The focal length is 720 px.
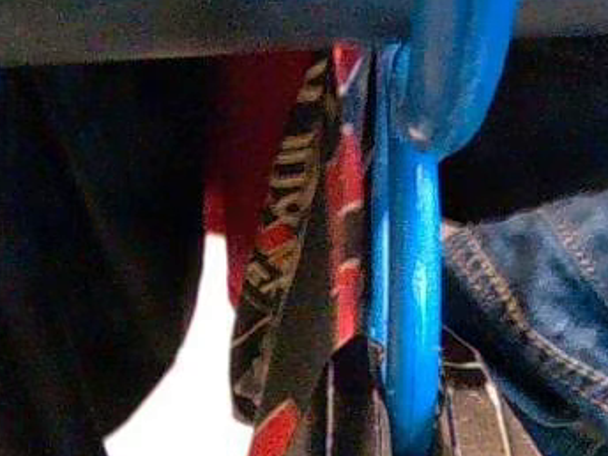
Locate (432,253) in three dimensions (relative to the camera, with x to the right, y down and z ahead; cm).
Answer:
(1.5, 0.3, 8.5)

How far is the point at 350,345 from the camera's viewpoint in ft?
0.29

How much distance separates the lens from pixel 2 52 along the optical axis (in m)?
0.10

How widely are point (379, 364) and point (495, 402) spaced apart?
0.01 m

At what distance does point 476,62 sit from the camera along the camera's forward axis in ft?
0.23

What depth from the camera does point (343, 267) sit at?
12.1 centimetres

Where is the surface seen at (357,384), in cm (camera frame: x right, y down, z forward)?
(0.6, 1.8, 8.3)

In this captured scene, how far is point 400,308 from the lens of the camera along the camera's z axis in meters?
0.08

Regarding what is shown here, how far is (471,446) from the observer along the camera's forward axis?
75 millimetres

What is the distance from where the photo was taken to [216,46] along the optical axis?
10.6 centimetres

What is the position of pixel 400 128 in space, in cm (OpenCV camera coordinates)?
(1.1, -1.2, 8.6)

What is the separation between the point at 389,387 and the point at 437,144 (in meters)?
0.03

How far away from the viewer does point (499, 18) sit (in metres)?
0.07

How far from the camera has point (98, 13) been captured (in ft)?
0.33
